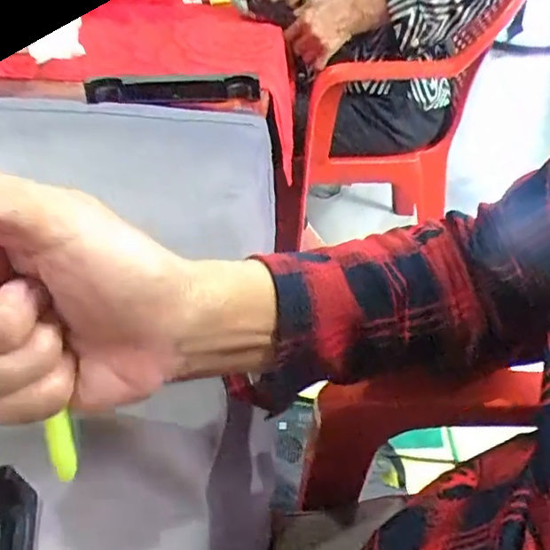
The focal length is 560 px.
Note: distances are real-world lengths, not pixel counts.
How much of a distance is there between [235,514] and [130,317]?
0.736 ft

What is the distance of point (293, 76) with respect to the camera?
0.98m

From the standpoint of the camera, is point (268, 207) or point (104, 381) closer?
point (104, 381)

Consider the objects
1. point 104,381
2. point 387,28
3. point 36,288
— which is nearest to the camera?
point 36,288

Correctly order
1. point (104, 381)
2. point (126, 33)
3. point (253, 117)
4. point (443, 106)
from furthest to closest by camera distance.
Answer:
point (443, 106)
point (126, 33)
point (253, 117)
point (104, 381)

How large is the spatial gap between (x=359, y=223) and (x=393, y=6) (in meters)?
0.76

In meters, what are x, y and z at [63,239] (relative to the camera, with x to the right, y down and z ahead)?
(-0.069, -0.011, 0.181)

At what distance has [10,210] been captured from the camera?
17.8 centimetres

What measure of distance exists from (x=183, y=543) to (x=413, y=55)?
2.711 feet

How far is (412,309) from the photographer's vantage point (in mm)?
292

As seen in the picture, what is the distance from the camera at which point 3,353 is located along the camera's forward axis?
185 millimetres

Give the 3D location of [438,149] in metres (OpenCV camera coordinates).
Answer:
(0.307, -0.235, 1.044)

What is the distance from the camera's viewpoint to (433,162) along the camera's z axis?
1.07m

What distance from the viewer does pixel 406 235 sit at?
32.2 centimetres

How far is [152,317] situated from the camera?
20.2cm

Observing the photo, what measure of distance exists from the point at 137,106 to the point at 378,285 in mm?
438

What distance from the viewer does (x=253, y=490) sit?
37.6 centimetres

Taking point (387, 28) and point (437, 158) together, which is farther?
point (437, 158)

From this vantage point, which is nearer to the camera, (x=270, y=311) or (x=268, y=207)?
(x=270, y=311)

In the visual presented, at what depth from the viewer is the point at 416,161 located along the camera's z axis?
103.5cm

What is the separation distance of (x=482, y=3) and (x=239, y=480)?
0.76 metres

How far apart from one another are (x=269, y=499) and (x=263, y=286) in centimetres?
19.6

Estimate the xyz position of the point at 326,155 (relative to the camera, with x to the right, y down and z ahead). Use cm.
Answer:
(9.2, -21.2, 98.8)
